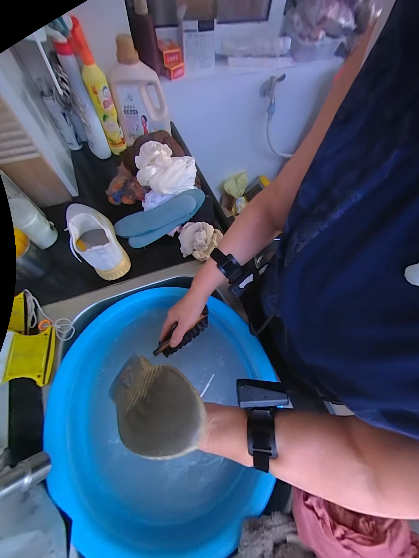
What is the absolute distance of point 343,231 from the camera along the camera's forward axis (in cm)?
17.7

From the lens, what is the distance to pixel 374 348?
164mm

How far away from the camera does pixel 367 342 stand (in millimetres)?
169

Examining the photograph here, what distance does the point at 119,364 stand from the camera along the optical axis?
494mm

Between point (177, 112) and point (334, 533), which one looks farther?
point (177, 112)

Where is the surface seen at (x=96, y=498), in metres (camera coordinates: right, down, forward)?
(-0.197, 0.381, 0.352)

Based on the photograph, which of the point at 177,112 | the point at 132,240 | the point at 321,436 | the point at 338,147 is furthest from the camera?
the point at 177,112

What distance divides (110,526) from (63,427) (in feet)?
0.581

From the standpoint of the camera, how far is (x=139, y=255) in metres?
0.536

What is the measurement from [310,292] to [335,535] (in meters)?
0.355

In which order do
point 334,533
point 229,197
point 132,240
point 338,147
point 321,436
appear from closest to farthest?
1. point 338,147
2. point 321,436
3. point 334,533
4. point 132,240
5. point 229,197

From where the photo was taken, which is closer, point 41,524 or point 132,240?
point 41,524

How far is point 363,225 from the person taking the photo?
0.542ft

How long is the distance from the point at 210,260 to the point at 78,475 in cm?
45.0

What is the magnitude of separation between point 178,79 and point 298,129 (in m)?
0.575

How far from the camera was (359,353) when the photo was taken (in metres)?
0.175

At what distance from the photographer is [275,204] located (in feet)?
1.098

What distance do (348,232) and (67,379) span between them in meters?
0.548

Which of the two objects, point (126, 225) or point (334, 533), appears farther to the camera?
point (126, 225)

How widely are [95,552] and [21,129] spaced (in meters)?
0.784

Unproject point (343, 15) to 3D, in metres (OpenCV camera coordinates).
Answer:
(0.468, -0.923, 0.708)

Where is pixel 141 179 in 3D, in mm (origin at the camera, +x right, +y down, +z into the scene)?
(-176, -255, 520)

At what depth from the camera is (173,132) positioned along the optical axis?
2.558 feet
